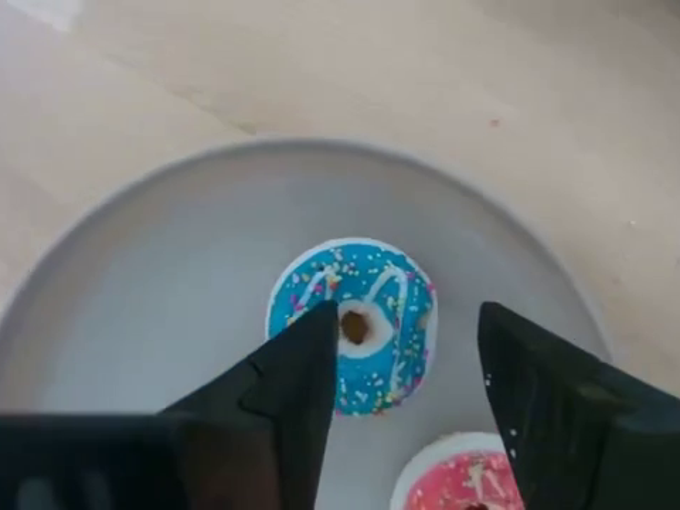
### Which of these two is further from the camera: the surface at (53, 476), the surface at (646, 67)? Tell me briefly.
Farther: the surface at (646, 67)

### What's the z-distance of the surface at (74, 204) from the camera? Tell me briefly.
Around 5.9 inches.

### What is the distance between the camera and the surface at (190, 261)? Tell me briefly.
Looks like 5.6 inches.

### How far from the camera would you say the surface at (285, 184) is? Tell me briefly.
About 5.3 inches.

